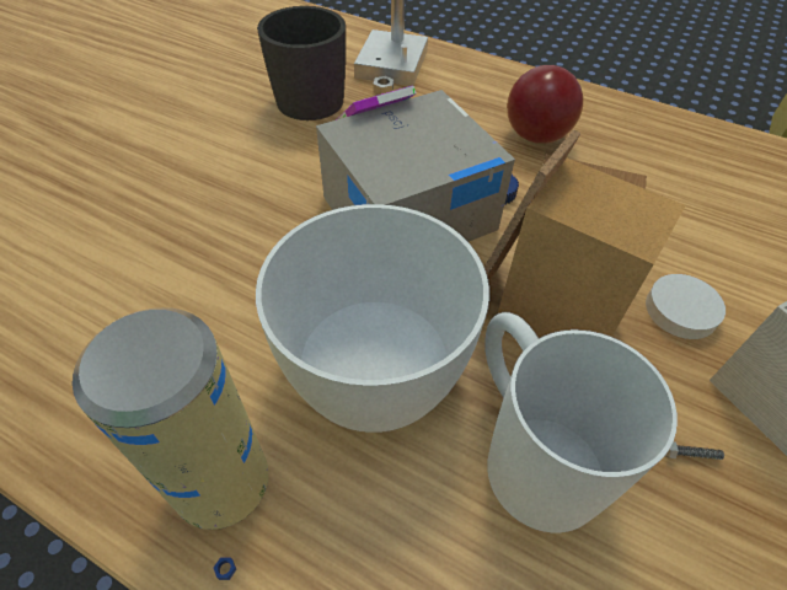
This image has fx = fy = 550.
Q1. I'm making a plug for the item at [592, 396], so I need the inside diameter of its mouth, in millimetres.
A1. ~69 millimetres

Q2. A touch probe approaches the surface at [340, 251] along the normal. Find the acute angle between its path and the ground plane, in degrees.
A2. ~7°

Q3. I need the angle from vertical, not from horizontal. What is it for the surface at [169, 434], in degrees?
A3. ~0°

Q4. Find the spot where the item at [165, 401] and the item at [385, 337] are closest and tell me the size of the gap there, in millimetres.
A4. ~27 millimetres

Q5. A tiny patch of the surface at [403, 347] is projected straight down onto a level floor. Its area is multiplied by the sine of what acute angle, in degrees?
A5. ~90°

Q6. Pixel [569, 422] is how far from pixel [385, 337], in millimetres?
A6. ~129 millimetres

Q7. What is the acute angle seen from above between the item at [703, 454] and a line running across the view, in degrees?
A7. ~6°

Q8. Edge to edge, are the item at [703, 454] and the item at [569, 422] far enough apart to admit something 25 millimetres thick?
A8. Yep

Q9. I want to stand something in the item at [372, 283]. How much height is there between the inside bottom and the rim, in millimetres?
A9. ~79 millimetres

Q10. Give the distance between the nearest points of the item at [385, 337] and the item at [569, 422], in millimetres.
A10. ~4 millimetres

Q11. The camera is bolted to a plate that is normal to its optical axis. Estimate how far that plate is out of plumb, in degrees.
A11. ~51°

